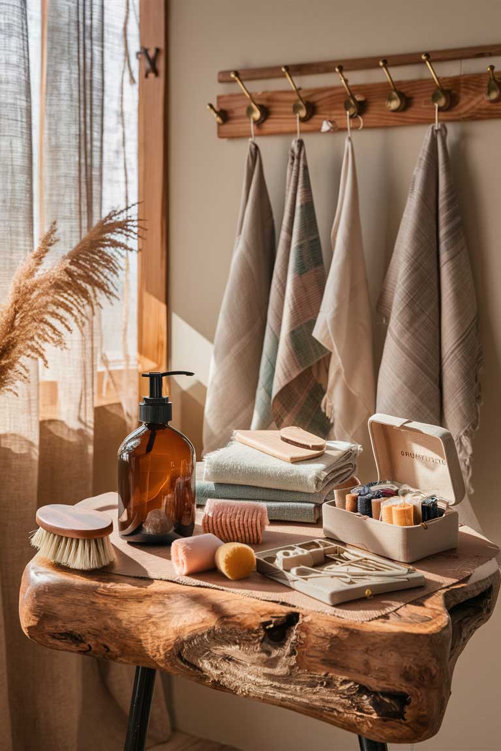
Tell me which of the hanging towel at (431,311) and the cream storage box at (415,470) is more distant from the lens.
hanging towel
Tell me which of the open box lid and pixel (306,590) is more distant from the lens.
open box lid
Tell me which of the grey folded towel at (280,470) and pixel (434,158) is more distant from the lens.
pixel (434,158)
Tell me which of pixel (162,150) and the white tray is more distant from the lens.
pixel (162,150)
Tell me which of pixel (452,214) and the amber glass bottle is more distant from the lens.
pixel (452,214)
